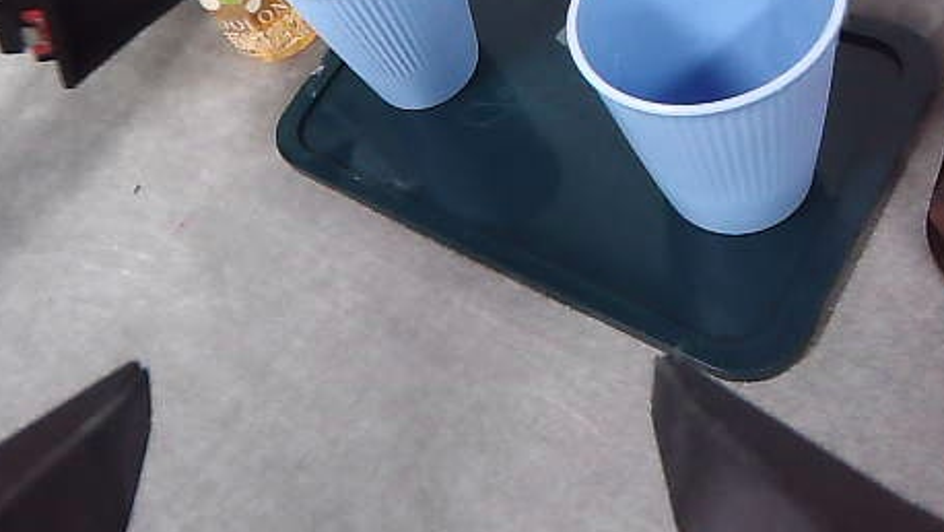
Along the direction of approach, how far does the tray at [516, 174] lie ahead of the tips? 28.0 cm
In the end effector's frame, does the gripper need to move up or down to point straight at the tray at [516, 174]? down
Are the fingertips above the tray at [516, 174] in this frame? no
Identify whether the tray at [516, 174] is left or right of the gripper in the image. right
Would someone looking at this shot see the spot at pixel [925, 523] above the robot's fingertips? no
